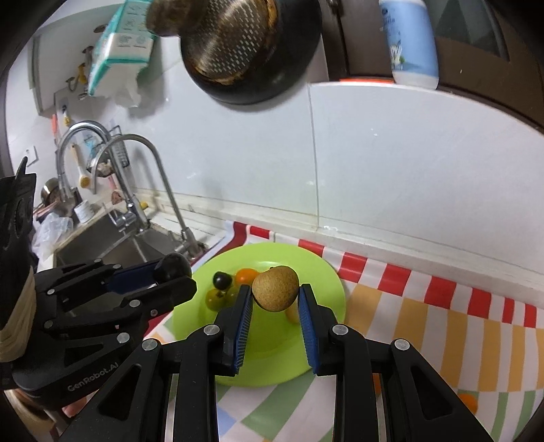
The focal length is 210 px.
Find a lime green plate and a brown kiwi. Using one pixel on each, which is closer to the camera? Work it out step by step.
Lime green plate: pixel (274, 350), depth: about 20.0 cm
Brown kiwi: pixel (274, 287), depth: about 11.0 cm
Comparison: 11.0 < 20.0
Closer to the camera: brown kiwi
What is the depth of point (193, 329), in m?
0.22
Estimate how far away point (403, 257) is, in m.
0.24
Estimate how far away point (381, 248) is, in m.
0.26
